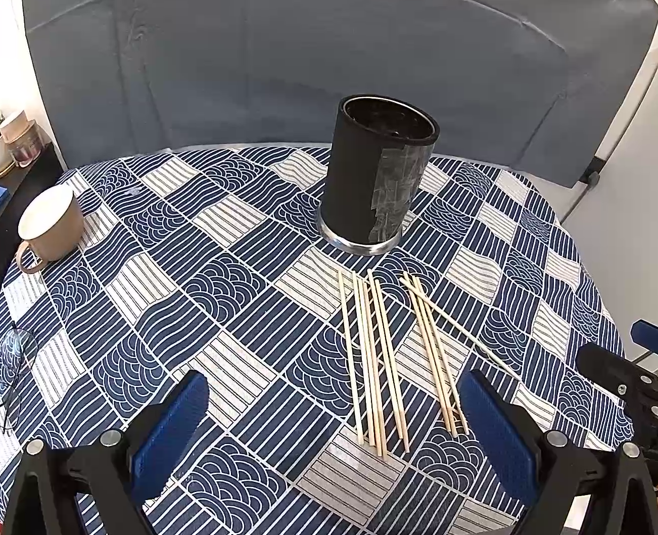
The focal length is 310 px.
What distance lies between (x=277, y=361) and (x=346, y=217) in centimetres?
17.5

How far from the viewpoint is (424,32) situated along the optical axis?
353 mm

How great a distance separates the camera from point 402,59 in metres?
0.394

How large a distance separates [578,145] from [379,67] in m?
0.526

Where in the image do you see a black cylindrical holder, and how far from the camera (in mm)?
(377, 179), 294 mm

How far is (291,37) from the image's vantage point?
352 millimetres

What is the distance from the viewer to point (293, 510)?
0.672 ft

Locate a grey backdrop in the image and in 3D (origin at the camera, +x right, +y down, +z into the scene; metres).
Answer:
[334, 57], at (0.007, -0.313, 0.387)

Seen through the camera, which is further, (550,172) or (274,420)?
(550,172)

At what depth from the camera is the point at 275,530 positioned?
0.189m

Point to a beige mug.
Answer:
[51, 227]

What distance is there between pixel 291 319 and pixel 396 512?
222 mm

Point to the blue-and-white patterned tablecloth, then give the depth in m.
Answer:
[233,310], 0.315 m

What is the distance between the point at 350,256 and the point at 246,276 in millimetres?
128

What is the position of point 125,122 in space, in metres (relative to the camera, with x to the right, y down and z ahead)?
(-0.344, -0.251, 0.402)

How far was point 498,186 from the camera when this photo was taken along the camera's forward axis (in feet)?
1.762

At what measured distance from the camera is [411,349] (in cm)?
31.5

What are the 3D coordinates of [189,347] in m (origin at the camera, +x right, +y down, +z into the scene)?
(-0.140, 0.078, 0.281)

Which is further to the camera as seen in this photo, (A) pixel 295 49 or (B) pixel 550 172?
(B) pixel 550 172

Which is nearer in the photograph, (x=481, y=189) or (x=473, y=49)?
(x=473, y=49)

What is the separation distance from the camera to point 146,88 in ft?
1.201
